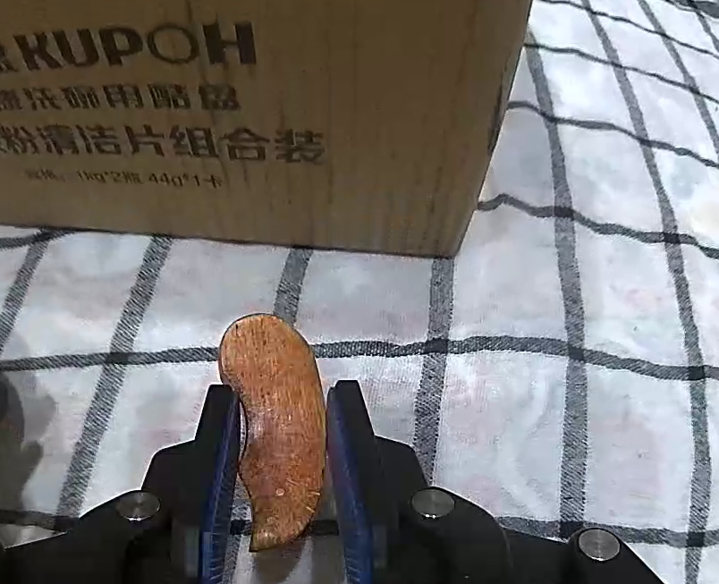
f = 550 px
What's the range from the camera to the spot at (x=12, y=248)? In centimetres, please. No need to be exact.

19 cm.

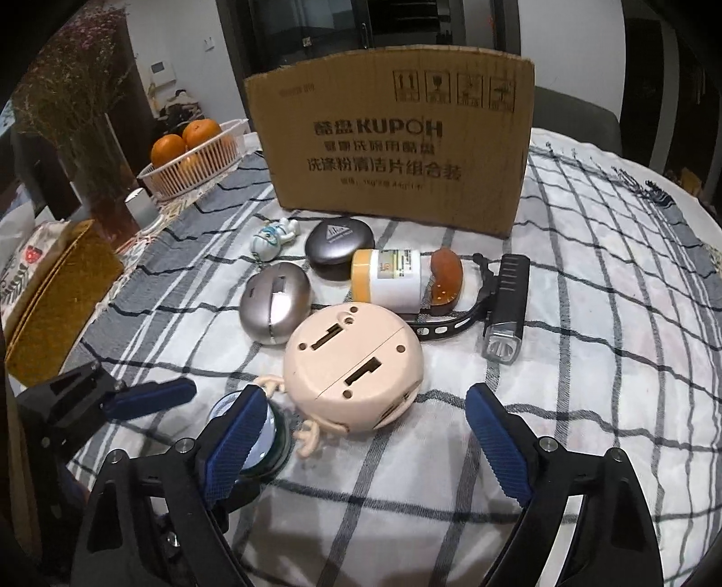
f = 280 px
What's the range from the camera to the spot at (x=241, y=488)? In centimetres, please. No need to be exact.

9 cm.

